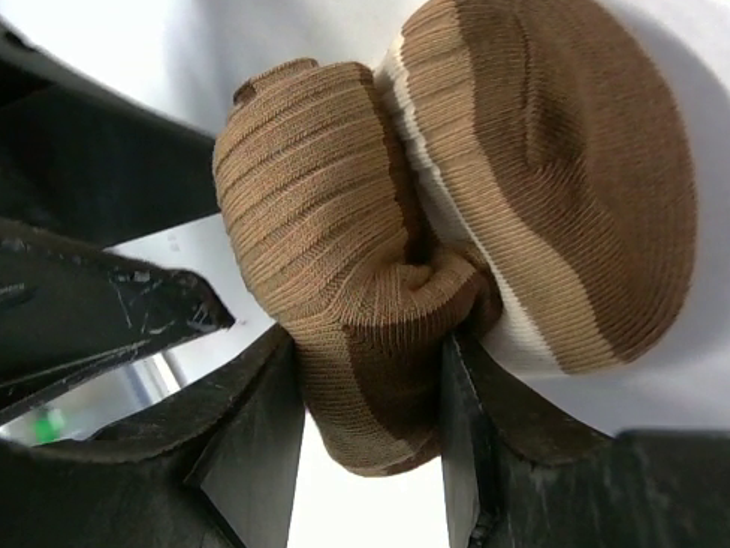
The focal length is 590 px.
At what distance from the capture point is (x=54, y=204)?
18.2 cm

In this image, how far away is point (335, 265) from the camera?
4.29 inches

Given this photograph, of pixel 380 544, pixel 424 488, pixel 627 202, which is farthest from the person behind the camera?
pixel 380 544

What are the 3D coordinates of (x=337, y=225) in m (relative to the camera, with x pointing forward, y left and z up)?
(0.109, 0.005, 0.009)

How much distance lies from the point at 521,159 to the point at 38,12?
1.087 feet

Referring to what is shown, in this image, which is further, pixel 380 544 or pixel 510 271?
pixel 380 544

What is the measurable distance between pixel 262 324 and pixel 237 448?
159mm

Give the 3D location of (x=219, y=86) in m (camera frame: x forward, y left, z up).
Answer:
(0.202, 0.050, 0.065)

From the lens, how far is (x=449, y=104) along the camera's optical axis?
10.0cm

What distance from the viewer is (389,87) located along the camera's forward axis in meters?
0.109

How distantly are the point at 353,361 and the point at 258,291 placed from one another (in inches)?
0.96

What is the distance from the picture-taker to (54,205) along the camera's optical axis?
0.598 ft

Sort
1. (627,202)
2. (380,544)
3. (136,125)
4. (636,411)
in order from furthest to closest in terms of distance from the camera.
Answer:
1. (380,544)
2. (136,125)
3. (636,411)
4. (627,202)

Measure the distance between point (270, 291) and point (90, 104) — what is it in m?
0.088

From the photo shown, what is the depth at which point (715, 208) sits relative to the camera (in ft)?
0.306

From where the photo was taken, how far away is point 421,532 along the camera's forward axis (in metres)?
0.202

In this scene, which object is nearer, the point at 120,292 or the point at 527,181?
the point at 527,181

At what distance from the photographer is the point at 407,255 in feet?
0.381

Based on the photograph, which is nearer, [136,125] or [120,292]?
[120,292]

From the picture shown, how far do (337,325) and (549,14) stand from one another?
6.5 centimetres

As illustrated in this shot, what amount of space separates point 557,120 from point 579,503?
0.068 meters

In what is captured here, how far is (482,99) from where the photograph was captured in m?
0.097

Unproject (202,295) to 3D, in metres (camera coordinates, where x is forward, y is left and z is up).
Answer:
(0.124, 0.033, -0.004)
